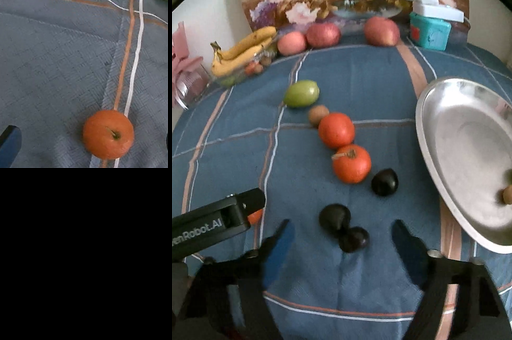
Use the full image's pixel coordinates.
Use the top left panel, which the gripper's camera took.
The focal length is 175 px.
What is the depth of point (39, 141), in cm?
12.2
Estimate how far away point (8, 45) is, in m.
0.133
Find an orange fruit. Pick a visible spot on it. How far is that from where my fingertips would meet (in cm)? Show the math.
Where the fingertips would meet: pixel (91, 120), depth ≈ 13.1 cm
Orange fruit: pixel (108, 134), depth ≈ 10.6 cm
Forward = object depth - fingertip depth = 10.6 - 13.1 = -2.5 cm
Right of the fingertips ≈ 1.1 cm
Down from the fingertips ≈ 0.3 cm
Distance = √(forward² + right² + down²) = √((-2.5)² + 1.1² + 0.3²) = 2.7 cm
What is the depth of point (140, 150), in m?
0.131
